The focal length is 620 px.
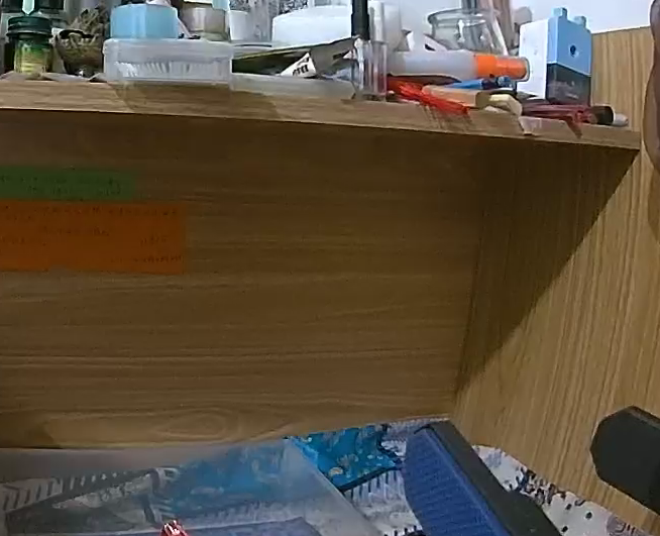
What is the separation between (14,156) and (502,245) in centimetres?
47.2

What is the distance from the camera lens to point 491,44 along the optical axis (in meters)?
0.493

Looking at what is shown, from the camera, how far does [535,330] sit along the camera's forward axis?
1.879 ft

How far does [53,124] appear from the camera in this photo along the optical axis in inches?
18.36

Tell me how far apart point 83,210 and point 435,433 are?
1.479 feet

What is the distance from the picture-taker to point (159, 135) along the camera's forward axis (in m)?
0.506

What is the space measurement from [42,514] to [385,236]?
407 millimetres

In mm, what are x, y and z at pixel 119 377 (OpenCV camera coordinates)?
(-188, 101, 533)

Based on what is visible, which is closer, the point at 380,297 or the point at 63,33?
the point at 63,33

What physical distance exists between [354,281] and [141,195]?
0.737 ft

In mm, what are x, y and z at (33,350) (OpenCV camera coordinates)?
(-257, 75, 495)

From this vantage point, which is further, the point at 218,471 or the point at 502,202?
the point at 502,202

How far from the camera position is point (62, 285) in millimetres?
496

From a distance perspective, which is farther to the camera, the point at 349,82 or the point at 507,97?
the point at 507,97

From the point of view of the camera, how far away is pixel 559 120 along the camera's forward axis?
41.0 cm

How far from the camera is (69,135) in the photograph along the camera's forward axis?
1.555 feet

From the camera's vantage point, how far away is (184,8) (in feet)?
1.457

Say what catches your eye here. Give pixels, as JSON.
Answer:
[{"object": "clear bin", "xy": [147, 533]}]
